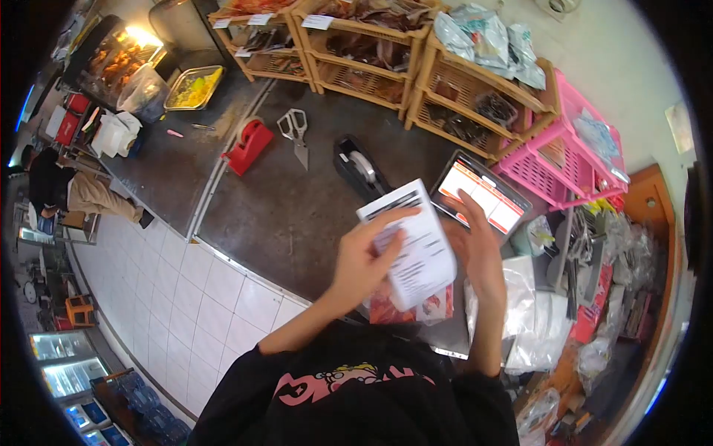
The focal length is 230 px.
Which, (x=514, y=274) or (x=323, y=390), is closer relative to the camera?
(x=323, y=390)

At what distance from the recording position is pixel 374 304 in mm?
419

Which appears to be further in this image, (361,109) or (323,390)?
(361,109)

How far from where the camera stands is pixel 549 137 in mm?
333

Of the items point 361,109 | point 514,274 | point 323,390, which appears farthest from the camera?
point 361,109

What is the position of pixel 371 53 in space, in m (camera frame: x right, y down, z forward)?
(0.039, -0.416, 0.458)

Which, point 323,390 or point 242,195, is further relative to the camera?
point 242,195

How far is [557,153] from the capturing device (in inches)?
15.43

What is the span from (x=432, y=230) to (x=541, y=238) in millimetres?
459

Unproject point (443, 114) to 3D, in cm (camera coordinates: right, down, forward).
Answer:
(26.3, -31.7, 59.9)

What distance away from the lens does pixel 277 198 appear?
59.8 centimetres

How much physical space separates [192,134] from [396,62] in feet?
2.459

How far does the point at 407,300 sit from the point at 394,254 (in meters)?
0.061

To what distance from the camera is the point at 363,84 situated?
24.67 inches

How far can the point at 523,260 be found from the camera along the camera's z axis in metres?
0.532

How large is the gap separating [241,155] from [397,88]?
48.4cm

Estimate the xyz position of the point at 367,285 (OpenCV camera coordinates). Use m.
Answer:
(0.013, 0.073, 0.249)

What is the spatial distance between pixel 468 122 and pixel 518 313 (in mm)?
588

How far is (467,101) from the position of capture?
468 mm

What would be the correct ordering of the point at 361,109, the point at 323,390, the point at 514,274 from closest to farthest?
the point at 323,390
the point at 514,274
the point at 361,109

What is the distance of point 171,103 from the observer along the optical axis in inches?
25.93

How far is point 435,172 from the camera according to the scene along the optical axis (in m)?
0.657

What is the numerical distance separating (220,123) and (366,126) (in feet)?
1.685
